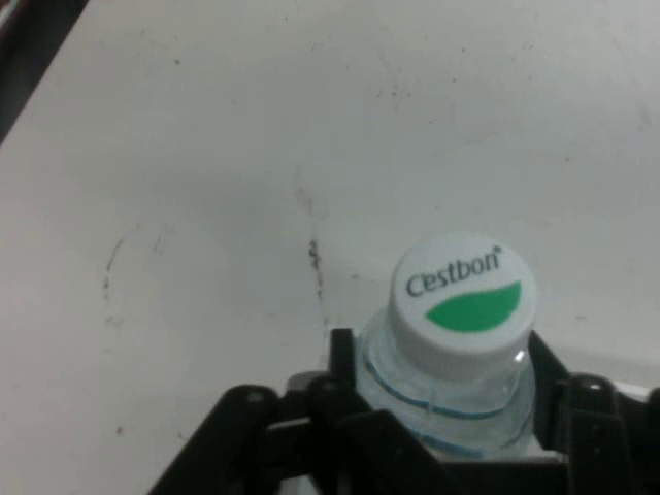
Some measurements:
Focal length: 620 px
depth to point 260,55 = 44.4 cm.
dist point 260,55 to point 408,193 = 15.5 cm.
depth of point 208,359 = 32.8 cm.
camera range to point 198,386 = 32.0 cm.
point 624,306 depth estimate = 34.3 cm.
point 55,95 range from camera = 42.4 cm.
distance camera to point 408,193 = 38.2 cm.
